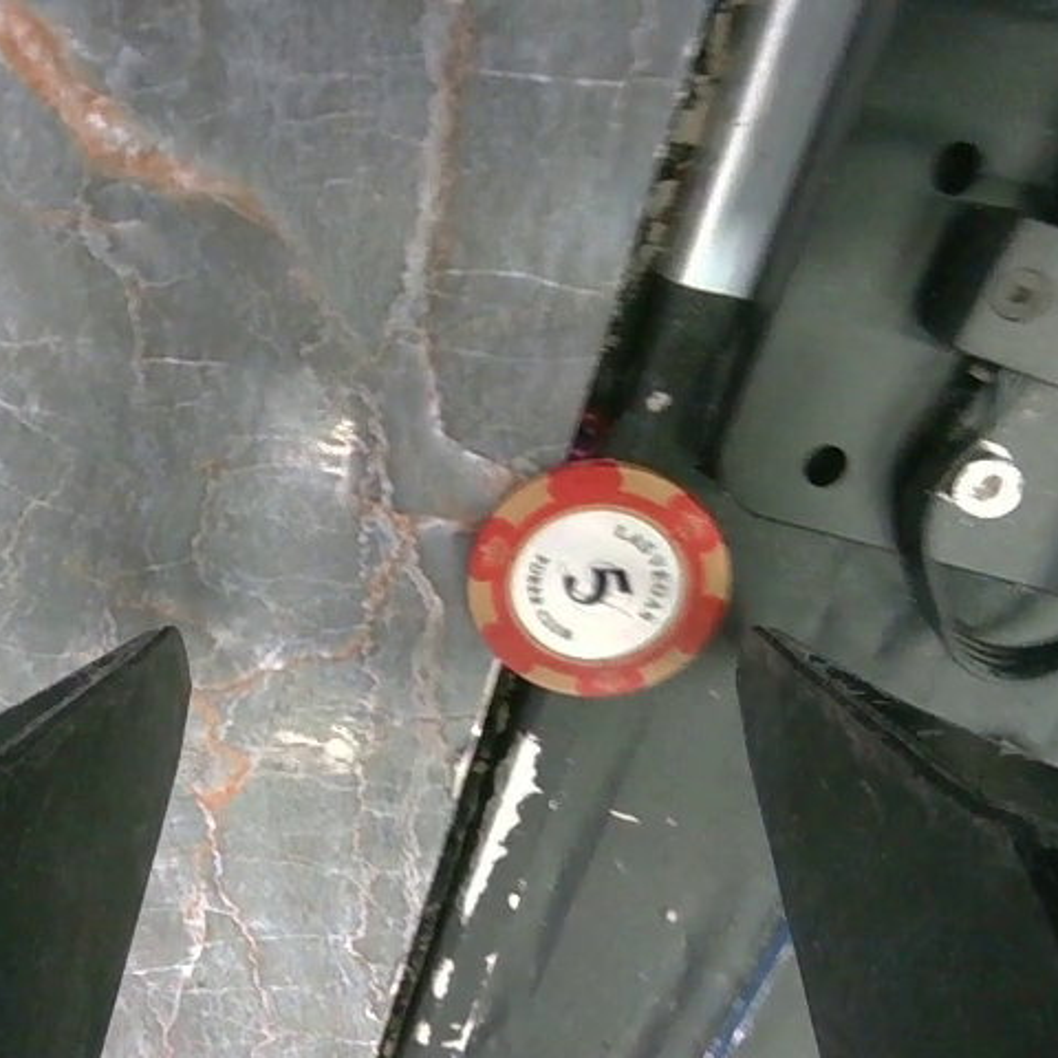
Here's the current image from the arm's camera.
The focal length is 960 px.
### Quick check: width of the poker chip at pixel [598, 594] (inches)?
Around 1.5 inches across.

### i need the depth for the poker chip at pixel [598, 594]
[inches]
It's roughly 5.8 inches from the lens.

